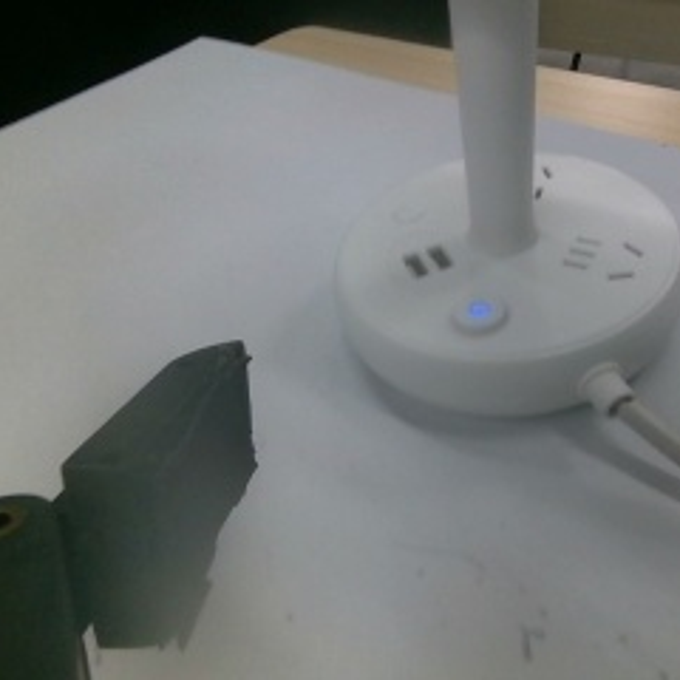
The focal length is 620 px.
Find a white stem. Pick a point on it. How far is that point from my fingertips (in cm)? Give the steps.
Where the fingertips would meet: at (464, 375), depth: about 11.2 cm
White stem: at (502, 154), depth: about 17.6 cm
Ahead = object depth - fingertip depth = 17.6 - 11.2 = 6.4 cm
Right of the fingertips: about 1.6 cm
Down from the fingertips: about -5.9 cm
Straight-line distance = sqrt(ahead^2 + right^2 + down^2) = sqrt(6.4^2 + 1.6^2 + (-5.9)^2) = 8.9 cm
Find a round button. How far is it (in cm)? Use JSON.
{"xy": [480, 315], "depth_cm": 17.8}
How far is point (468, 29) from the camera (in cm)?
15.3
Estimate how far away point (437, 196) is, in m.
0.228
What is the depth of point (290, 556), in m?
0.167
